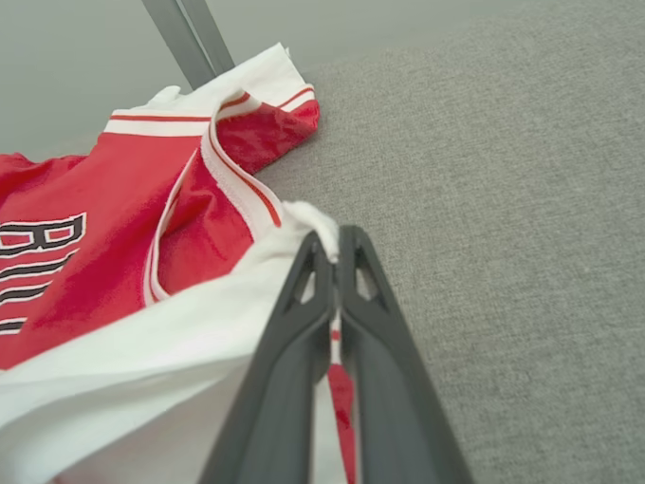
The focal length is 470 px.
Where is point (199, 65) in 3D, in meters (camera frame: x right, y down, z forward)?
(-0.171, -0.247, 0.640)

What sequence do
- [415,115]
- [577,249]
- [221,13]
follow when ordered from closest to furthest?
[577,249] → [415,115] → [221,13]

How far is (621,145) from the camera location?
0.649 ft

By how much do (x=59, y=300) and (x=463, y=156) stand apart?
0.197 metres

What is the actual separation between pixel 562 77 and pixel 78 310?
0.265 meters

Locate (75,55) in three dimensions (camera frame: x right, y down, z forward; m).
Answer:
(-0.342, -0.258, 0.626)

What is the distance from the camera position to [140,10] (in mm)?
582

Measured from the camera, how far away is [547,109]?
227 mm

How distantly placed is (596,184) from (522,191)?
0.028m

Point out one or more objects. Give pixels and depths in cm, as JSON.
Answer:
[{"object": "garment", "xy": [24, 264], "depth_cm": 25.0}]

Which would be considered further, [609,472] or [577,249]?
[577,249]

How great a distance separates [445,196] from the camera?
0.207 m

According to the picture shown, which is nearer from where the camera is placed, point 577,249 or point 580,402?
point 580,402

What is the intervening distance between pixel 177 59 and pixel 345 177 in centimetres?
50.3

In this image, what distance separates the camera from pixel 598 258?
0.549 ft

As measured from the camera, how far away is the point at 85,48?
0.618 meters

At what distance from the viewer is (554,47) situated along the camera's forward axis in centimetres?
26.4

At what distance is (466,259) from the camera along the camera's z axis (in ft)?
0.600
